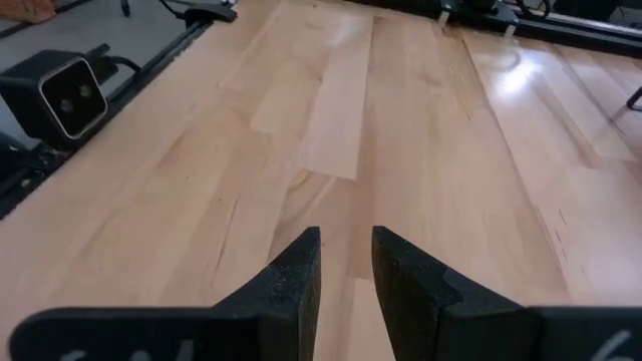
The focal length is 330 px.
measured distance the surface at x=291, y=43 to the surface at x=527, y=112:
278mm
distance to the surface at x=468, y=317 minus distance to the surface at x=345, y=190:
-180mm
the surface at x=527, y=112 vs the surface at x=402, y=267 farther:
the surface at x=527, y=112
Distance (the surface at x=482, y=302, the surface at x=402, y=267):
21mm
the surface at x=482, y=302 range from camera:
61mm
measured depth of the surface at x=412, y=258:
81mm
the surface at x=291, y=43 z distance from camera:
391mm
